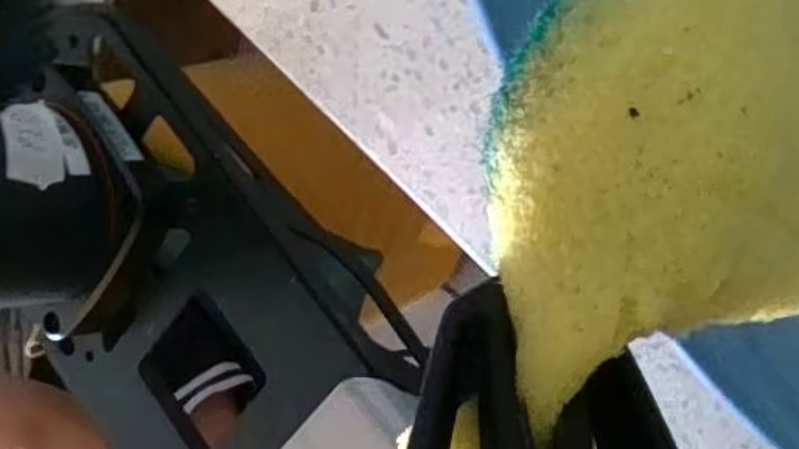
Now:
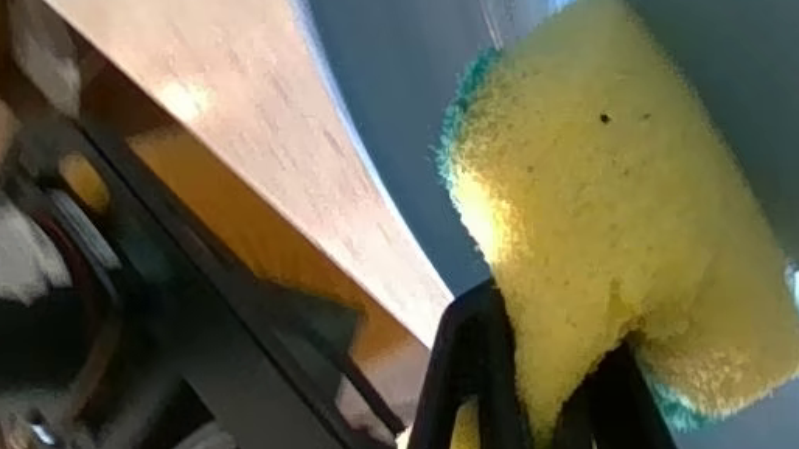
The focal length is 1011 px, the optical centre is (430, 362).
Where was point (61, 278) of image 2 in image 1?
[81, 169]
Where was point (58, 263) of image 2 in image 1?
[79, 154]
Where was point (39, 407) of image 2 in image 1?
[54, 310]
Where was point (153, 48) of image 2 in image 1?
out of view
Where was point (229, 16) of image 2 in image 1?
out of view
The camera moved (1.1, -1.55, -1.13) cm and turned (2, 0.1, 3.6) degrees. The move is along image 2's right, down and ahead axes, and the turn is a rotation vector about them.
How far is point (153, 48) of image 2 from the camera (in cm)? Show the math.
Same point in image 1: out of view, so can't triangulate
Depth by eye ≈ 35.6 cm
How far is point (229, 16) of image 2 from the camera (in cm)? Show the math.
Same point in image 1: out of view, so can't triangulate
Depth by eye ≈ 32.1 cm
